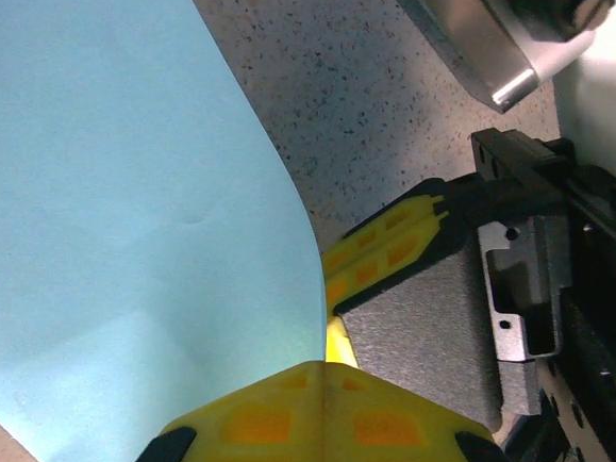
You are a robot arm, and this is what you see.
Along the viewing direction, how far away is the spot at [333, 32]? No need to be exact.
173 mm

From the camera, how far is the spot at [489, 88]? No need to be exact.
86 mm

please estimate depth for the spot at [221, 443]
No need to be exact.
61 mm

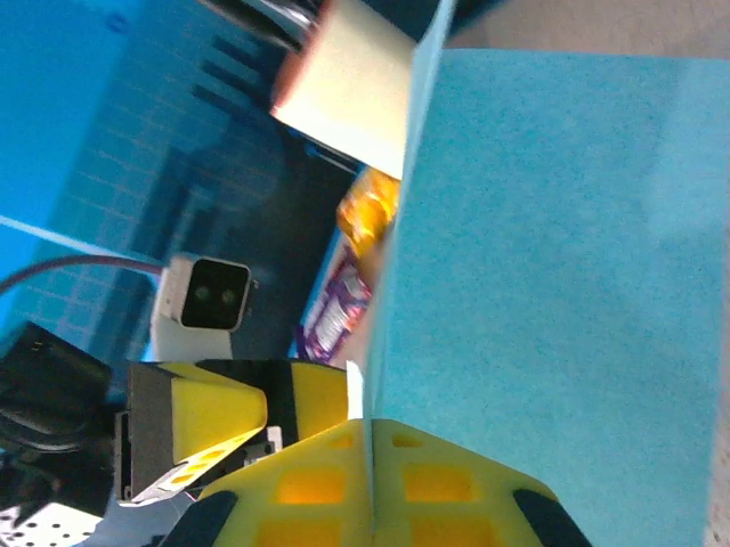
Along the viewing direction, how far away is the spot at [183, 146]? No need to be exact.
709 mm

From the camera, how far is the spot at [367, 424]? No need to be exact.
86 mm

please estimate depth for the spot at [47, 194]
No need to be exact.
640 mm

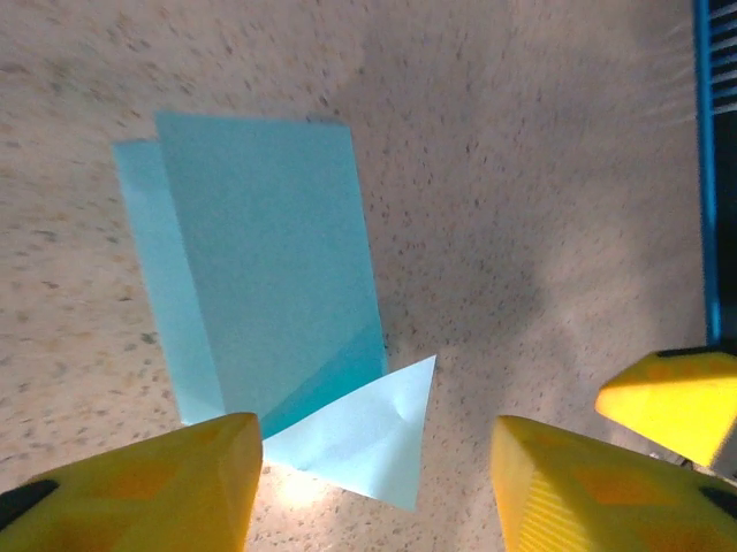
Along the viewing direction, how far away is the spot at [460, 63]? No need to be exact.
255 mm

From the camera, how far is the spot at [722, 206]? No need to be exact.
550 mm

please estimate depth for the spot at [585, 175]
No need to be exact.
344 mm

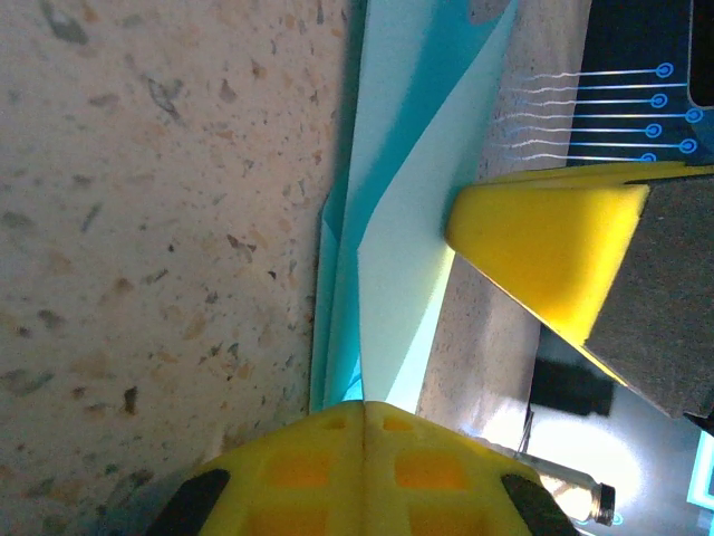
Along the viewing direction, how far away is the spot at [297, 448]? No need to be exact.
71 mm

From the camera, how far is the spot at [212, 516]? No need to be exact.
54 mm

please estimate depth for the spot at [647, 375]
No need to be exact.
94 mm

